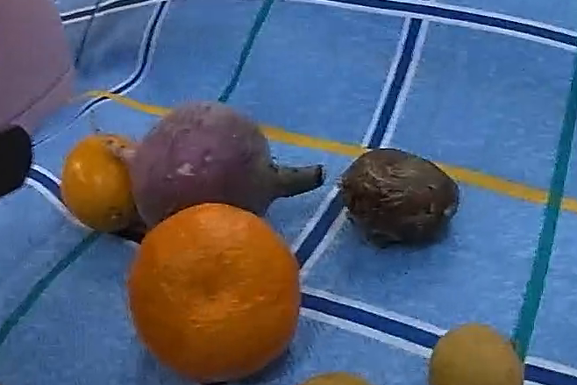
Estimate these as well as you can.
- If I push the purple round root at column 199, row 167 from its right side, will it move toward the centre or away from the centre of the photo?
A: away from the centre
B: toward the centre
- A
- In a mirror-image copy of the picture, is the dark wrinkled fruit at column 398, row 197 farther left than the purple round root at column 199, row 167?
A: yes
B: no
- A
